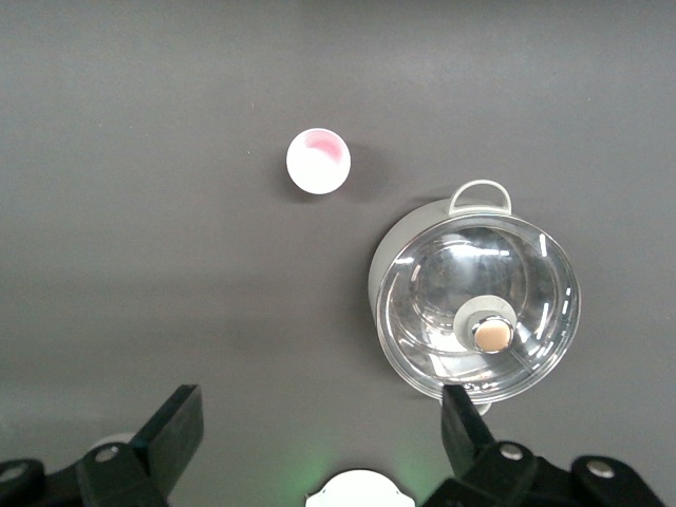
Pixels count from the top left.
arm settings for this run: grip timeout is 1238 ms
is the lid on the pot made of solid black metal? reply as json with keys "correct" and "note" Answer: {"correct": false, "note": "the lid is clear and see-through, not solid black metal"}
Check whether the distance from the camera to the grey pot @ (475, 305) is below 70 centimetres. Reply YES or NO. Answer: YES
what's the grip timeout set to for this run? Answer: 1238 ms
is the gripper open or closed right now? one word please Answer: open
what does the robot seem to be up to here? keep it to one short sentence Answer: it seems to be getting ready to handle the lidded pot or the small cup on the grey surface.
